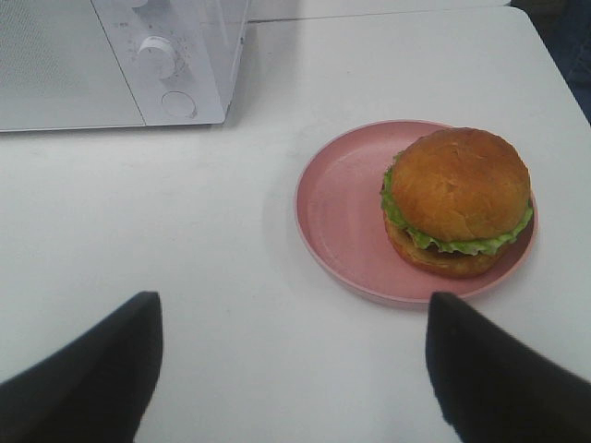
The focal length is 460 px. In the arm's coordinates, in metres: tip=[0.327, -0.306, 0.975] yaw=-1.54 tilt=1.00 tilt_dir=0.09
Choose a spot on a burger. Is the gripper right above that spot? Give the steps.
Burger: pixel (458, 202)
Going straight down, the gripper lands: below the image
Offset right in the image ~ 0.107 m
Offset up in the image ~ 0.150 m
Image right, in the arm's axes = (cos(yaw), sin(yaw)) = (cos(-1.54), sin(-1.54)) = (0.031, -1.000)
Image up, in the arm's axes = (-sin(yaw), cos(yaw)) = (1.000, 0.031)
Move = offset right * image right + offset up * image up = 0.107 * (0.031, -1.000) + 0.150 * (1.000, 0.031) = (0.153, -0.102) m
New position = tip + move = (0.327, -0.306) + (0.153, -0.102) = (0.480, -0.408) m
Length of the move = sqrt(0.153**2 + (-0.102)**2) = 0.184 m
Lined up (within 0.02 m)? 0.184 >= 0.02, so no
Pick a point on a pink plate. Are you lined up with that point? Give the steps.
Pink plate: pixel (342, 202)
Going straight down, the gripper lands: below the image
Offset right in the image ~ 0.030 m
Offset up in the image ~ 0.222 m
Image right, in the arm's axes = (cos(yaw), sin(yaw)) = (cos(-1.54), sin(-1.54)) = (0.031, -1.000)
Image up, in the arm's axes = (-sin(yaw), cos(yaw)) = (1.000, 0.031)
Move = offset right * image right + offset up * image up = 0.030 * (0.031, -1.000) + 0.222 * (1.000, 0.031) = (0.223, -0.023) m
New position = tip + move = (0.327, -0.306) + (0.223, -0.023) = (0.550, -0.329) m
Length of the move = sqrt(0.223**2 + (-0.023)**2) = 0.224 m
Lined up (within 0.02 m)? 0.224 >= 0.02, so no
